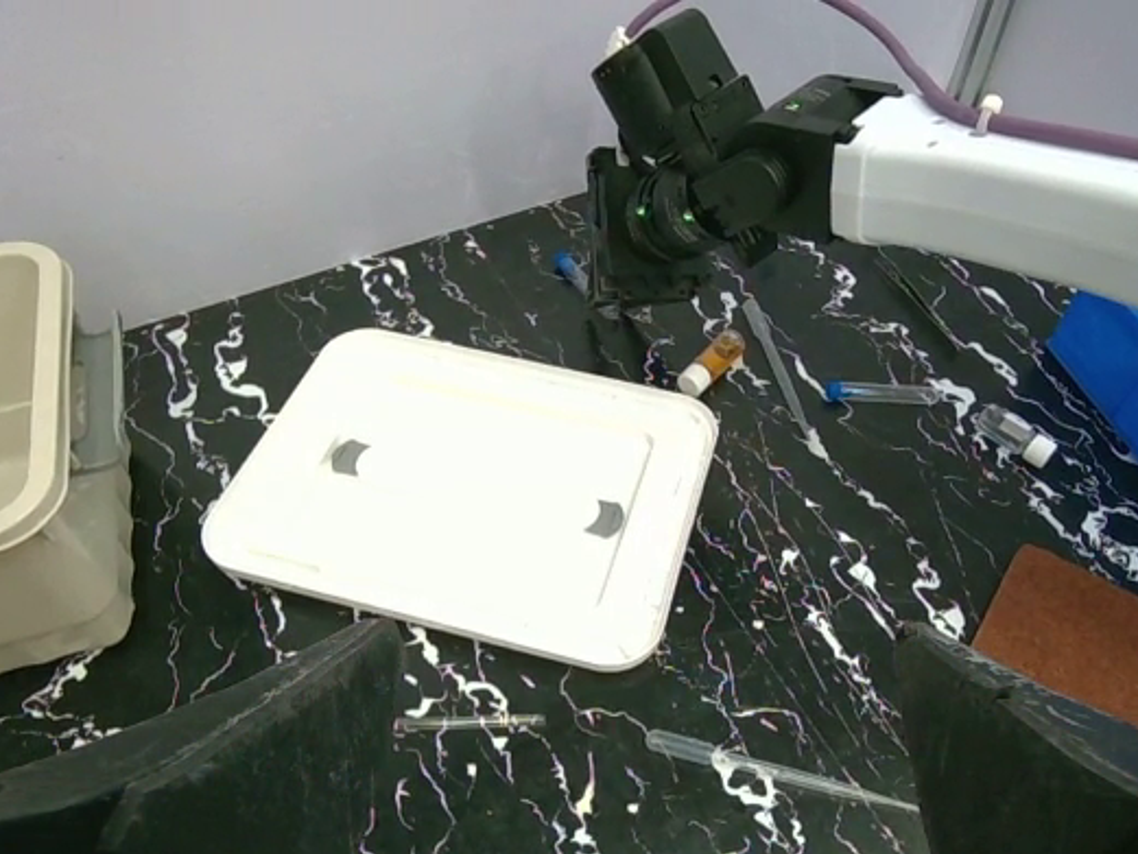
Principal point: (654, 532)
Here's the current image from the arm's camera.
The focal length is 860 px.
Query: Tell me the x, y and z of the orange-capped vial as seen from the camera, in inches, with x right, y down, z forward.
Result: (2.0, -5.3, 25.4)
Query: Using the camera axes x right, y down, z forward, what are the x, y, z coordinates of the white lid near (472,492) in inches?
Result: (-4.7, -1.0, 22.3)
